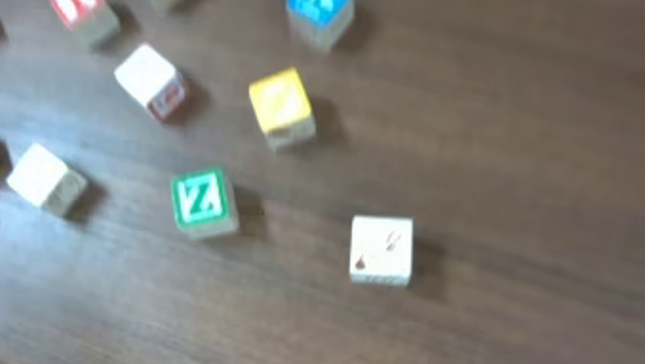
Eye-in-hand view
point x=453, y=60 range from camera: 15 inches
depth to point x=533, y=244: 14 inches
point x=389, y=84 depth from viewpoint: 15 inches
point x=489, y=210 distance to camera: 14 inches
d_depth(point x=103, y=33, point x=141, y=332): 2 inches
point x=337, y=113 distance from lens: 15 inches
